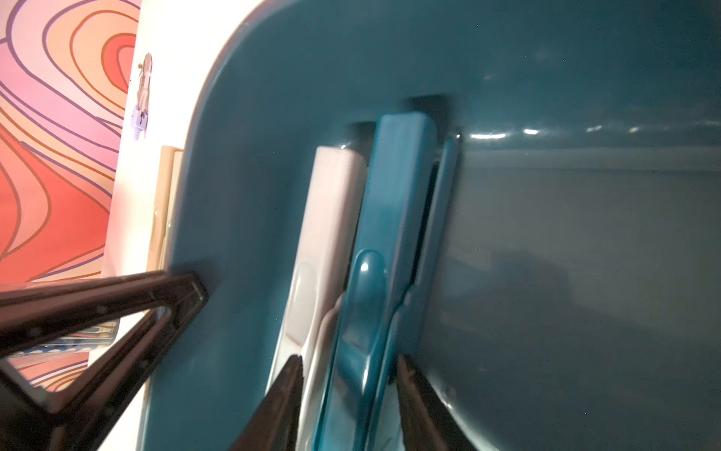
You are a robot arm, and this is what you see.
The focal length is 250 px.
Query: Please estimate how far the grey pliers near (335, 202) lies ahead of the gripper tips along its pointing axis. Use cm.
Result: It's 4.3 cm.
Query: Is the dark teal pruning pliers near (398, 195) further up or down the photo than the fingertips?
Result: The dark teal pruning pliers near (398, 195) is further up in the photo.
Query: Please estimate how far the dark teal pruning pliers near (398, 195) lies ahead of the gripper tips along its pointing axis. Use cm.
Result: It's 3.1 cm.
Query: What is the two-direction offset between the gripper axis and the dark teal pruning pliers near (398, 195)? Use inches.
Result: The in-plane displacement from the gripper axis to the dark teal pruning pliers near (398, 195) amounts to 0.7 in to the right and 2.1 in up.
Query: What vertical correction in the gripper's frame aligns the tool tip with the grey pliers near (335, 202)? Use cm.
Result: For the arm to point straight at the grey pliers near (335, 202), its up/down shift in the gripper's own frame is 4.6 cm up.
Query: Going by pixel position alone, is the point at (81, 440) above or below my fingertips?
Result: In the photo, the point at (81, 440) is below the fingertips.
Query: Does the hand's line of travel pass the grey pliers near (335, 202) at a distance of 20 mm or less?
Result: No
